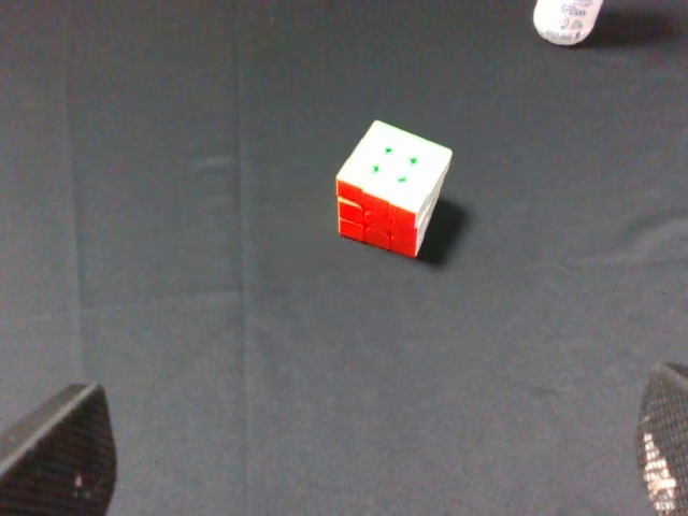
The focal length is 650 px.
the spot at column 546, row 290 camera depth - 15 in
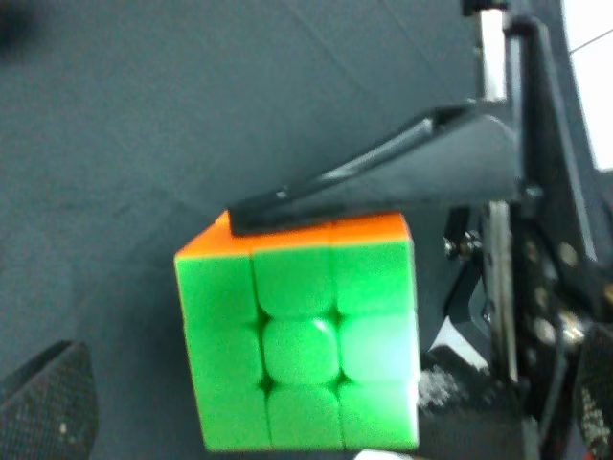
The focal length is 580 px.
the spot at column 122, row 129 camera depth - 10 in
